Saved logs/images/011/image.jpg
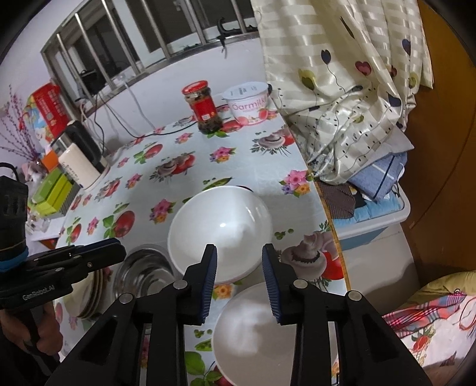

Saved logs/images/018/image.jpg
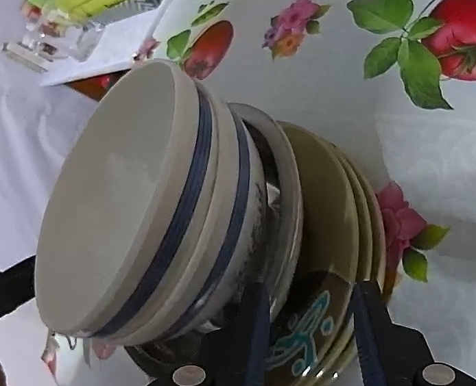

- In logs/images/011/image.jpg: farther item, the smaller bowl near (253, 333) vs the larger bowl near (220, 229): The larger bowl
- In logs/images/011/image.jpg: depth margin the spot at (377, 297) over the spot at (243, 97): 251 mm
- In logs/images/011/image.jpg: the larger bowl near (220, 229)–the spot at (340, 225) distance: 478 mm
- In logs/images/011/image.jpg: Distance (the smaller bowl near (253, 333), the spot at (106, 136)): 959 mm
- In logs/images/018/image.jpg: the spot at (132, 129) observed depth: 179 mm
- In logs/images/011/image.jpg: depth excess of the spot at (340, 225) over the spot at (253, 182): 222 mm
